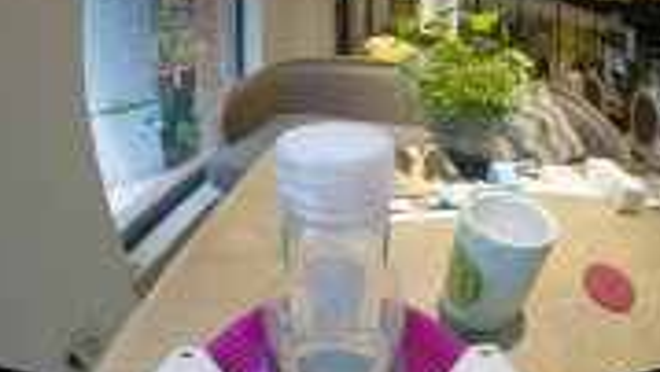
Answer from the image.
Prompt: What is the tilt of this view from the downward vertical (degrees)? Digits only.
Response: 64

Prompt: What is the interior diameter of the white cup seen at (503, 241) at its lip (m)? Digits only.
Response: 0.081

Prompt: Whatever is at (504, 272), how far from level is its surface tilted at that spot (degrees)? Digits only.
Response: 88

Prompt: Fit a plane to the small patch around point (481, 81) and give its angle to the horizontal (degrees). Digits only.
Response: 65

